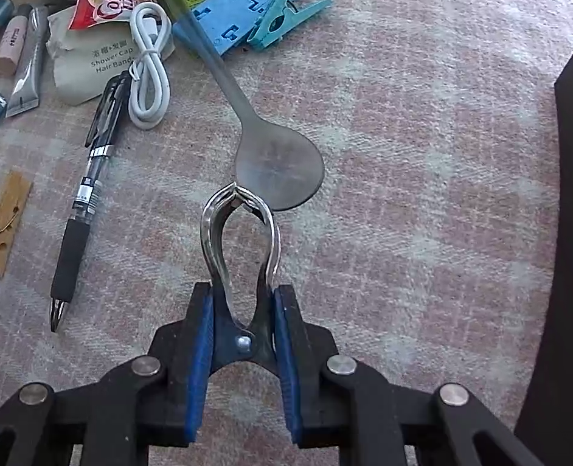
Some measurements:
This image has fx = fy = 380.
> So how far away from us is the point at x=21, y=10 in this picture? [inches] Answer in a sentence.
In camera coordinates, the point at x=21, y=10 has a depth of 8.5 in.
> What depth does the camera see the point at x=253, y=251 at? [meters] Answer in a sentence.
Looking through the camera, the point at x=253, y=251 is about 0.164 m away.
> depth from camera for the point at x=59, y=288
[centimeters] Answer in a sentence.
The camera is separated from the point at x=59, y=288 by 15.7 cm.
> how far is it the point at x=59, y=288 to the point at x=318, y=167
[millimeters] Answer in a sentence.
The real-world distance between the point at x=59, y=288 and the point at x=318, y=167 is approximately 138 mm.
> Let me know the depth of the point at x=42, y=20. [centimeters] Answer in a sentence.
From the lens, the point at x=42, y=20 is about 21.3 cm away.
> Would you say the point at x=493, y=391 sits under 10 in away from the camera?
yes
